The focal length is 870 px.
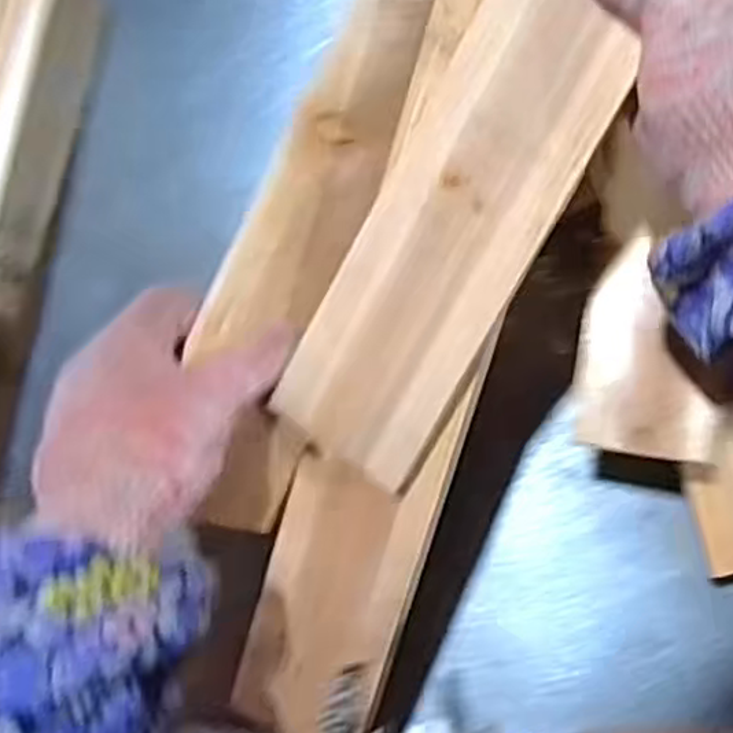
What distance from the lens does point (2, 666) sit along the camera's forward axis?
0.39 m

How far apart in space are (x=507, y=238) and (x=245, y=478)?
0.656ft

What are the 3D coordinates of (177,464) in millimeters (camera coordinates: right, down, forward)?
(-79, 39, 427)

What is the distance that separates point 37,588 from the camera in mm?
396

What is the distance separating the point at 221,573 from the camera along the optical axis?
643 millimetres

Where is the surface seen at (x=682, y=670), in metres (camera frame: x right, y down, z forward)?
(0.205, 0.192, 0.580)

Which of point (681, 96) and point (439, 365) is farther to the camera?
point (439, 365)

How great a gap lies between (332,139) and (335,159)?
0.036ft

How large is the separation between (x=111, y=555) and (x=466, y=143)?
0.22 m

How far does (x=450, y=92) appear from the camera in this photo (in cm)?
39.0

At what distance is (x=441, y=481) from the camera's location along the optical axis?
18.37 inches

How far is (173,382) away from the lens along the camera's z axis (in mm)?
436

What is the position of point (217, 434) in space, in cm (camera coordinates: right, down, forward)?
(-6.5, 2.7, 44.1)

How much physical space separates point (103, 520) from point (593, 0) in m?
0.30

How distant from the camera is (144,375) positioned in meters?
0.43

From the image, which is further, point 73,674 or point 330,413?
point 330,413

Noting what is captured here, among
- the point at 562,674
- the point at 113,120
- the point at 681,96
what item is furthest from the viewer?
the point at 113,120

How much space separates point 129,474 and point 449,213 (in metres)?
0.18

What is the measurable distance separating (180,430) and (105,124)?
0.33m

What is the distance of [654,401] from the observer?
0.48 m

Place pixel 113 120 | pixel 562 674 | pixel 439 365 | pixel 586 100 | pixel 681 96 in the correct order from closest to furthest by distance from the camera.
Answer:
pixel 681 96 < pixel 586 100 < pixel 439 365 < pixel 562 674 < pixel 113 120

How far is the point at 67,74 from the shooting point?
0.64 meters

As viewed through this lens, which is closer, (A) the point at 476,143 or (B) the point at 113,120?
(A) the point at 476,143
